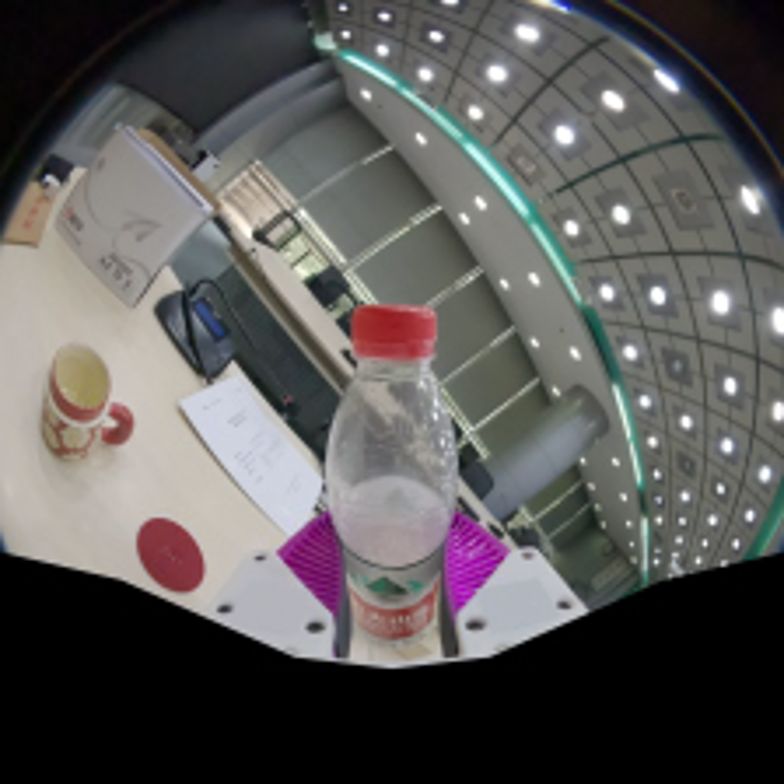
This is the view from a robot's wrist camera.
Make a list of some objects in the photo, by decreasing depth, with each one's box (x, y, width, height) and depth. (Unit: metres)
white paper sheet: [178, 378, 144, 158]; 0.494 m
black desk phone: [154, 290, 80, 92]; 0.494 m
red coaster: [136, 518, 70, 74]; 0.224 m

